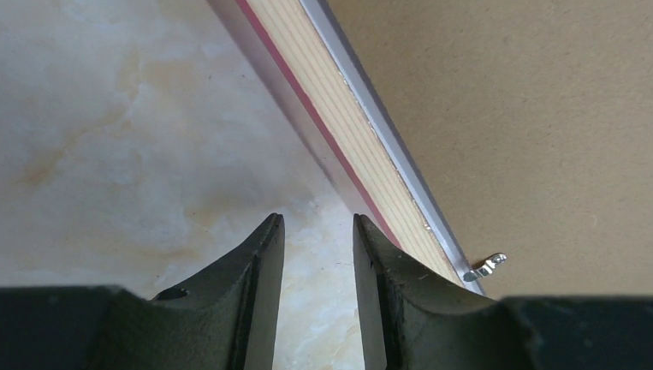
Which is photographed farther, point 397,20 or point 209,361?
point 397,20

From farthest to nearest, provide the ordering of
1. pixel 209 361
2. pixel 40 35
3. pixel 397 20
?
1. pixel 397 20
2. pixel 40 35
3. pixel 209 361

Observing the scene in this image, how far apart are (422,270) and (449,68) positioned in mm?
104

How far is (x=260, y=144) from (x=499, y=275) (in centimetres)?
16.4

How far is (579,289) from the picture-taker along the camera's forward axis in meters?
0.25

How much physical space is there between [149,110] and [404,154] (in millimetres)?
108

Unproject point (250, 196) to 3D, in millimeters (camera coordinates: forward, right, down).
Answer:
(156, -32, 5)

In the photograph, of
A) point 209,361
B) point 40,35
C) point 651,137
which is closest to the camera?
point 209,361

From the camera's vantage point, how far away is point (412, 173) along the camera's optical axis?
176 mm

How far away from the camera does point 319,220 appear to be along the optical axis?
0.17m

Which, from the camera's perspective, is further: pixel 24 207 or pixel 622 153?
pixel 622 153

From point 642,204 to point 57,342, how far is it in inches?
11.85

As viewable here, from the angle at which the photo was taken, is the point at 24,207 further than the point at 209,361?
Yes

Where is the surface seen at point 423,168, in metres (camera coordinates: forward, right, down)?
(0.177, 0.046, -0.008)

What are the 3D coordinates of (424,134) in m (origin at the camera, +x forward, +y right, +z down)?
(0.171, 0.045, -0.023)

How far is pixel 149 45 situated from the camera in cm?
12.4

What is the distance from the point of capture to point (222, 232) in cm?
15.8

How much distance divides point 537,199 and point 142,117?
20.3 cm

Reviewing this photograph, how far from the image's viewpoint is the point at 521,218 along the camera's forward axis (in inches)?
8.30

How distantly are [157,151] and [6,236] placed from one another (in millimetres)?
62

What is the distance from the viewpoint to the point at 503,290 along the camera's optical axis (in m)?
0.23

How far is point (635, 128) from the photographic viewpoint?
20.7 cm

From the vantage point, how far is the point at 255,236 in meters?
0.12
